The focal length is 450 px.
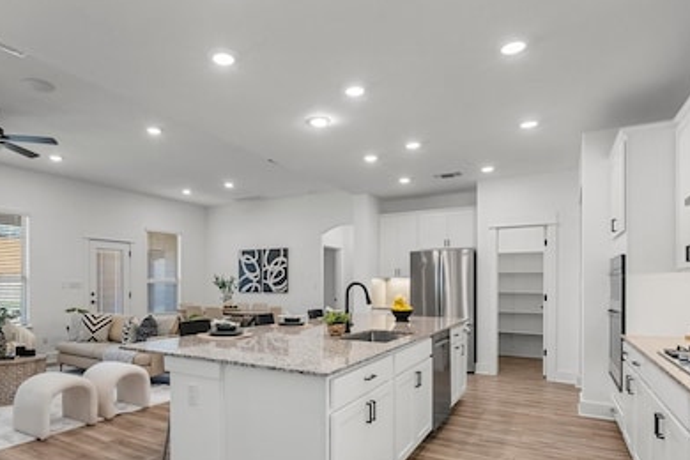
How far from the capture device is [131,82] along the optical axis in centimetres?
322

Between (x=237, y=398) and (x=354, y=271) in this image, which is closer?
(x=237, y=398)

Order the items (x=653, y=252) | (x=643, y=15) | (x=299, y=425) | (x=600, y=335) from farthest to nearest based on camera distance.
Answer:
(x=600, y=335) → (x=653, y=252) → (x=643, y=15) → (x=299, y=425)

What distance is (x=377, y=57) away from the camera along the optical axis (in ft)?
10.1

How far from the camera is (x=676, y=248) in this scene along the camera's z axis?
10.8 ft

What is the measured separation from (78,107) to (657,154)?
488 cm

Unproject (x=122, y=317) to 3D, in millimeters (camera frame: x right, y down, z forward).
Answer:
(-3265, 1289, 6140)

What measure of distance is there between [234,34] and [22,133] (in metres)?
3.69

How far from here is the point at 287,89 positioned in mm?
3491

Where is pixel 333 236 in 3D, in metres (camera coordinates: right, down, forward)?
(-0.26, 0.16, 8.27)

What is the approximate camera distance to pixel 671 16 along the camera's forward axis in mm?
2817

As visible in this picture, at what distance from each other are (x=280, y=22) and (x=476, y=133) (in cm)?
263

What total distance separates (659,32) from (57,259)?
7.42 meters

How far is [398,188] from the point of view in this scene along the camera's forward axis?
721cm

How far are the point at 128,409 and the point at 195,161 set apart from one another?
3.41 metres

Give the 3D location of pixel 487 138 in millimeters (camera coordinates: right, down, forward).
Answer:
(1401, -882, 4850)

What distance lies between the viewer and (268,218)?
884 centimetres

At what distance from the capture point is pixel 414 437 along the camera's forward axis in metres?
3.10

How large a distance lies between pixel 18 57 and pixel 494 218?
18.6ft

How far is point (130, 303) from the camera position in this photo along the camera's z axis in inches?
301

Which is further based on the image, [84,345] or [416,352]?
[84,345]

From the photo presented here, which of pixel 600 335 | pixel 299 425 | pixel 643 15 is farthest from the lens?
pixel 600 335

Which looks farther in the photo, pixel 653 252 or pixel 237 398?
pixel 653 252
